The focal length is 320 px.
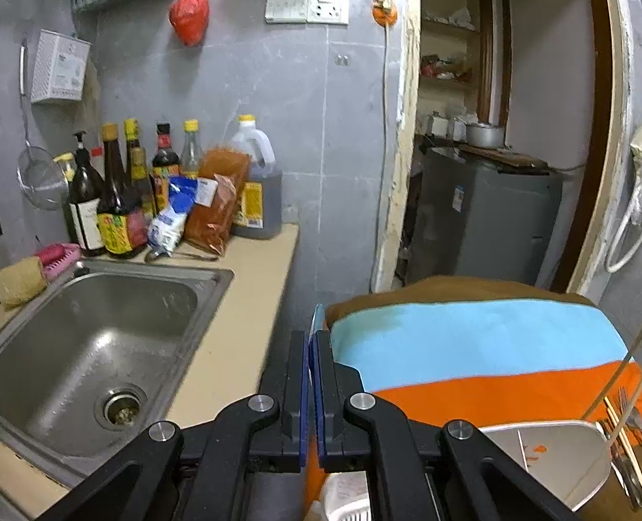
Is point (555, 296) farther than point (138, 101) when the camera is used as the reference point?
No

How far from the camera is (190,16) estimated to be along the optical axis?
0.44 meters

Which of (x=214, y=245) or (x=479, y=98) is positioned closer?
(x=214, y=245)

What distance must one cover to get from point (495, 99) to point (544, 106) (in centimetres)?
50.8

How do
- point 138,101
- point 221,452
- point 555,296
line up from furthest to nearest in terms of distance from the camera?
point 138,101, point 555,296, point 221,452

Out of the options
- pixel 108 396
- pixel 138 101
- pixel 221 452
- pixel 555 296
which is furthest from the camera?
pixel 138 101

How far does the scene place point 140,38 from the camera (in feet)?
1.71

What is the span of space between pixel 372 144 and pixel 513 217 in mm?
787

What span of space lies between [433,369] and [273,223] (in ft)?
1.44

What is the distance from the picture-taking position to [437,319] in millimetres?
425

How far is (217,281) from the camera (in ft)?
1.64

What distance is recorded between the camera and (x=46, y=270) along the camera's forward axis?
0.44 m

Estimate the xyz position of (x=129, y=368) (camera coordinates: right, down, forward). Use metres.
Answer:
(-0.361, 0.207, 0.497)

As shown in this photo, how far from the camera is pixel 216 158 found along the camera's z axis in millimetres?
588

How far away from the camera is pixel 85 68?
44.3cm

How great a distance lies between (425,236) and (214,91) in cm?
121.5

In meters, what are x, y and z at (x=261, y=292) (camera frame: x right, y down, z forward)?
(-0.092, 0.050, 0.484)

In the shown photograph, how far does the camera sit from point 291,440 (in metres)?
0.07

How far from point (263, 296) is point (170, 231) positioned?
0.25m

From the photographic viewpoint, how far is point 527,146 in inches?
52.33

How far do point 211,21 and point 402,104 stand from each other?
46.0 centimetres

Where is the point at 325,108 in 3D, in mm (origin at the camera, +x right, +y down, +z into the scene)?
(11, -318, 613)

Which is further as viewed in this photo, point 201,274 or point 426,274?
point 426,274
